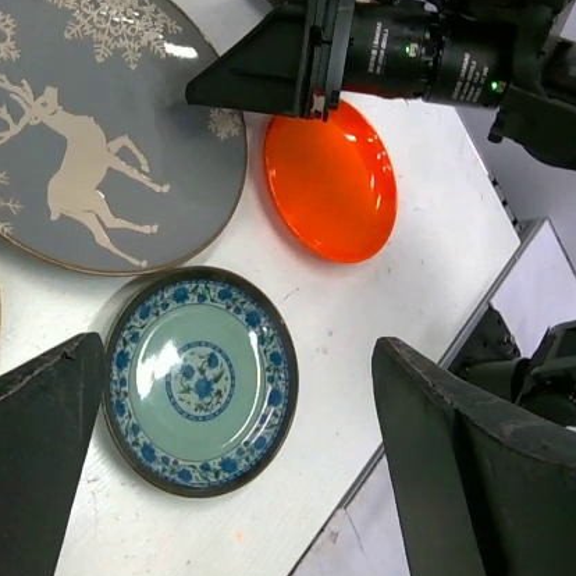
**Question:** What is the depth gap between the gripper fingertips and the plate at column 53, row 64, along the approach direction only?
**Answer:** Around 249 mm to go.

**Question:** Operator check: the plate at column 53, row 64 left or right of TCP?
**Answer:** From what I can see, left.

